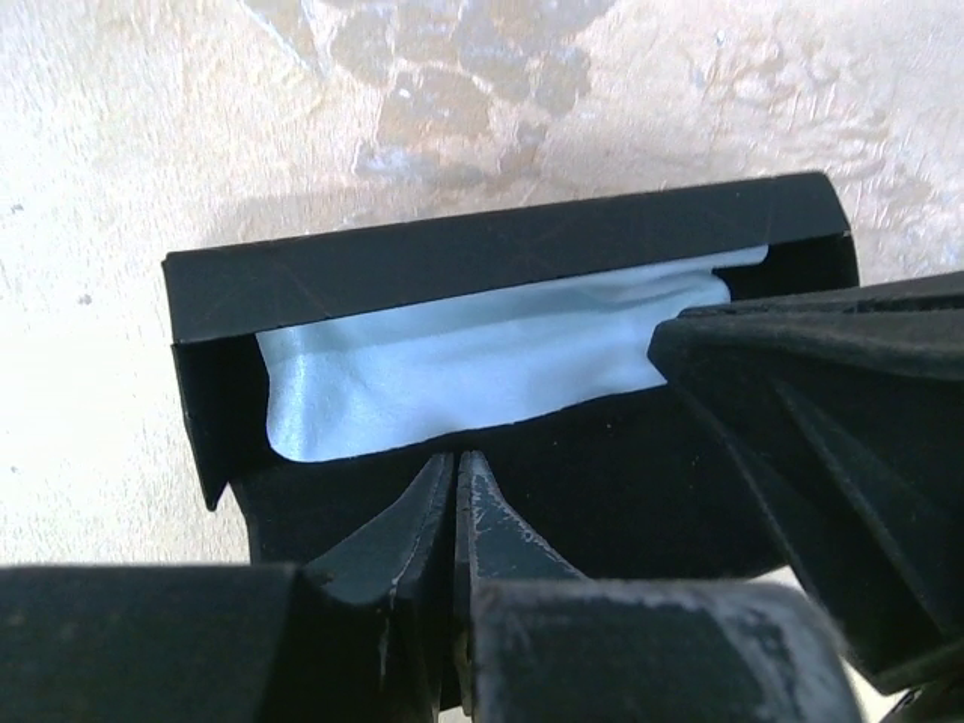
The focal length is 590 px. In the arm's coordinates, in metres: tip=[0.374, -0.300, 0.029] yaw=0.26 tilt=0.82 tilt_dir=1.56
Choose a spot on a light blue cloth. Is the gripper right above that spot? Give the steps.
Light blue cloth: at (396, 377)
Spot straight below the gripper: (448, 457)
Gap right in the image ≈ -0.015 m
Gap up in the image ≈ 0.023 m
Image right, in the arm's axes = (cos(yaw), sin(yaw)) = (cos(0.26), sin(0.26)) = (0.966, 0.257)
Image up, in the arm's axes = (-sin(yaw), cos(yaw)) = (-0.257, 0.966)
Move = gap right × image right + gap up × image up = -0.015 × (0.966, 0.257) + 0.023 × (-0.257, 0.966) = (-0.020, 0.018) m
Goal = tip + move = (0.374, -0.300) + (-0.020, 0.018) = (0.354, -0.282) m
Length of the move = √((-0.020)² + 0.018²) = 0.027 m
Lined up (within 0.02 m)? 0.027 ≥ 0.02, so no
